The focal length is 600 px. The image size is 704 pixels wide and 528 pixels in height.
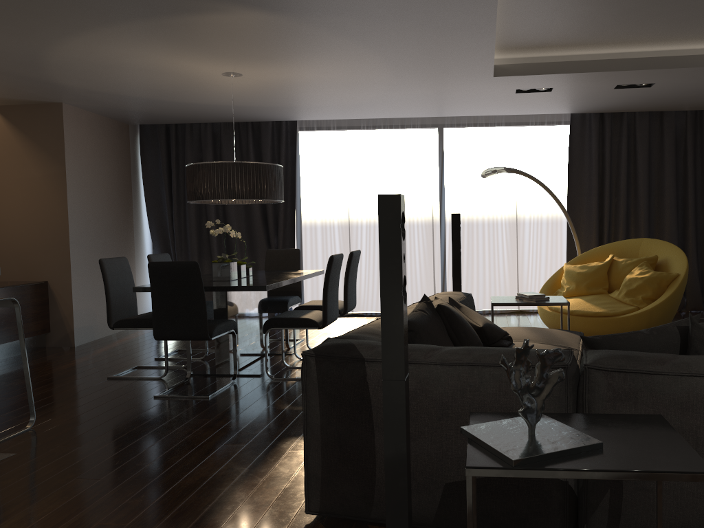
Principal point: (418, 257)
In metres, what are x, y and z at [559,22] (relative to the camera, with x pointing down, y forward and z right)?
(-1.78, 4.57, 1.07)

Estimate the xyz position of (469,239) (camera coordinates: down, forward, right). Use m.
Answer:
(-0.24, 7.92, 0.67)

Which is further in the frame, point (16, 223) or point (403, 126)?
point (403, 126)

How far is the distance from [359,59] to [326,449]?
11.0 ft

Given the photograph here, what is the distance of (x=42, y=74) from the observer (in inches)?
199

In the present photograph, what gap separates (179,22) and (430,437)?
313cm

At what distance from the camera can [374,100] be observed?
20.8 ft

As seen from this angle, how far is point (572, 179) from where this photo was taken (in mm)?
7509

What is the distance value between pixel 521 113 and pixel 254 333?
4053 mm

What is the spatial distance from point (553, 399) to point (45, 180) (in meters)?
6.07

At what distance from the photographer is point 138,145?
25.3ft

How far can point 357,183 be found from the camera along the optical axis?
793cm

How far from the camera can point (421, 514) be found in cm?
226

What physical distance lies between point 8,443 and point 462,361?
2.81m

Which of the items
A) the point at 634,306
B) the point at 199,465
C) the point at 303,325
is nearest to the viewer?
the point at 199,465

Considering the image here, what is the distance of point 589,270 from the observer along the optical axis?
6.05 metres

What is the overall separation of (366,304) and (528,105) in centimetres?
325

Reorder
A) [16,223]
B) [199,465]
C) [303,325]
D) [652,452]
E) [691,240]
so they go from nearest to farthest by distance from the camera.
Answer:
[652,452] < [199,465] < [303,325] < [16,223] < [691,240]

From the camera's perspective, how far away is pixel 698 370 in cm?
202

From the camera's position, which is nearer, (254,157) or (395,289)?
(395,289)

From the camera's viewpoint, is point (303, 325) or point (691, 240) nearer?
point (303, 325)

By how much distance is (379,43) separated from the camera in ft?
14.4

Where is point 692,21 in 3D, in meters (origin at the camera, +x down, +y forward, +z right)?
(-1.80, 4.62, 2.10)
